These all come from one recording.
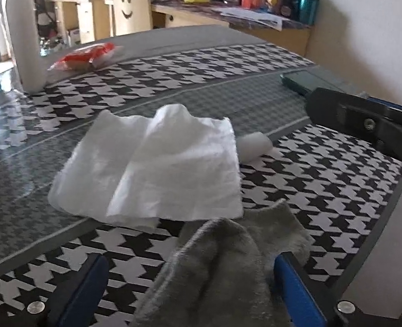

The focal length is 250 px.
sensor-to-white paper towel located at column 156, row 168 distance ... 163mm.
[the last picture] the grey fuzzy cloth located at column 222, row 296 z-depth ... 103mm.
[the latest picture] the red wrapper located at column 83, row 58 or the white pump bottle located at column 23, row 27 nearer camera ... The white pump bottle.
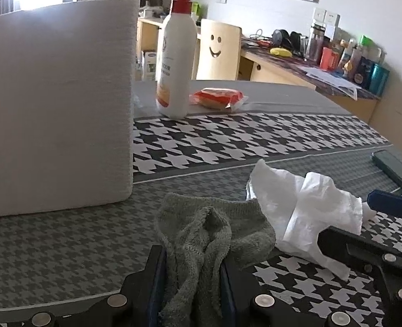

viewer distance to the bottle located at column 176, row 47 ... 298mm.
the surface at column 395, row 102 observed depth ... 925mm.
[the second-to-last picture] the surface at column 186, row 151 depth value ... 182mm.
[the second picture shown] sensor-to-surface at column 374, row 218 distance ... 243mm.
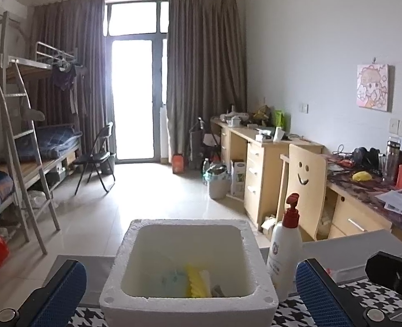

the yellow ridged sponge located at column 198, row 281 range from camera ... 325mm.
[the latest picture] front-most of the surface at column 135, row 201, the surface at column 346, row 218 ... The surface at column 346, row 218.
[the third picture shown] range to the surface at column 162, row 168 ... 3665mm.
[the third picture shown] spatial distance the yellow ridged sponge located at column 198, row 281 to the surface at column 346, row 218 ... 888mm.
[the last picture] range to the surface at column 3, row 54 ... 1283mm.
